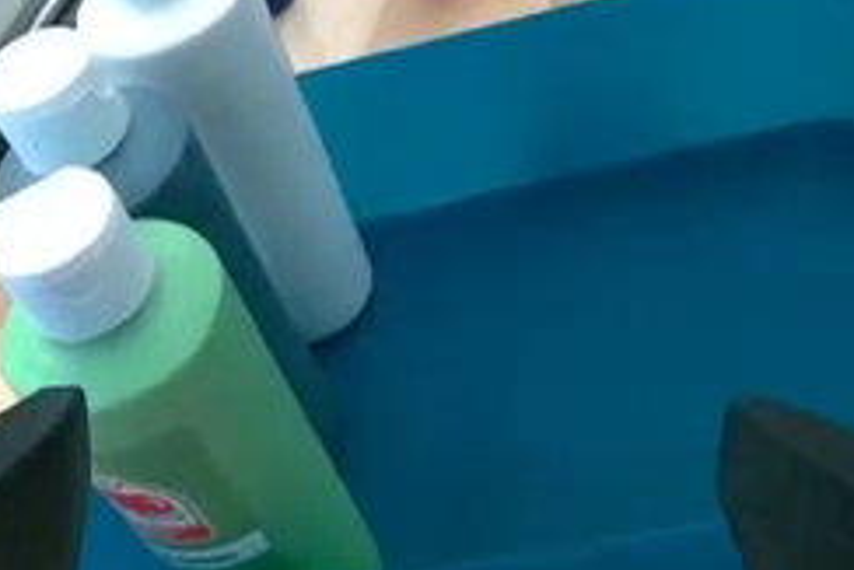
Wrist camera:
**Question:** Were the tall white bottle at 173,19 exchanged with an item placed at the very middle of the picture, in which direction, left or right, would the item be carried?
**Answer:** left

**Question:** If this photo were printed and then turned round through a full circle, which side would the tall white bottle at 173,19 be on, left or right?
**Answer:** left

